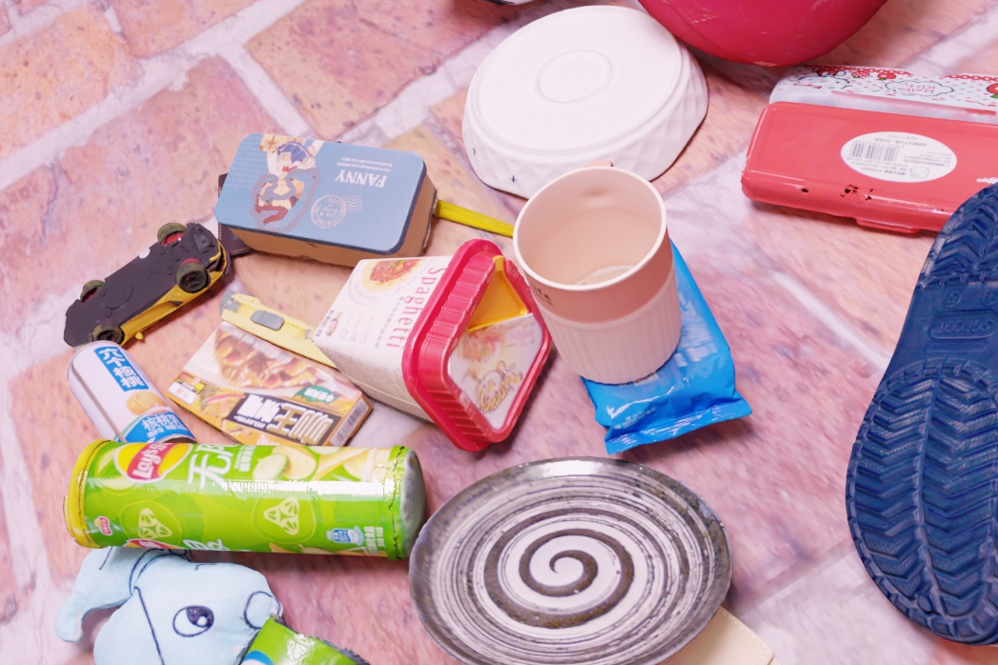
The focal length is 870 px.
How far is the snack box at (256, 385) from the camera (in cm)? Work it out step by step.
Endpoints: (187, 362), (351, 435)
Physical size: about 13.4 cm
Size in pixels = sqrt((351 - 187)^2 + (435 - 362)^2) = 180 px
Distance from the camera = focal length * physical size / size in pixels = 870 * 13.4 / 180 = 64.8 cm
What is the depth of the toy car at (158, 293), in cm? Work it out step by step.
Endpoints: (67, 343), (214, 234)
Physical size: about 15.7 cm
Size in pixels = sqrt((214 - 67)^2 + (343 - 234)^2) = 183 px
Distance from the camera = focal length * physical size / size in pixels = 870 * 15.7 / 183 = 74.6 cm
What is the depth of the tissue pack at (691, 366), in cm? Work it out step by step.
Endpoints: (672, 243), (734, 420)
Physical size: about 12.2 cm
Size in pixels = sqrt((734 - 672)^2 + (420 - 243)^2) = 188 px
Distance from the camera = focal length * physical size / size in pixels = 870 * 12.2 / 188 = 56.5 cm
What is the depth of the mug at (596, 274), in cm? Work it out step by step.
Endpoints: (596, 166), (596, 382)
Physical size: about 12.7 cm
Size in pixels = 382 - 166 = 216 px
Distance from the camera = focal length * physical size / size in pixels = 870 * 12.7 / 216 = 51.2 cm
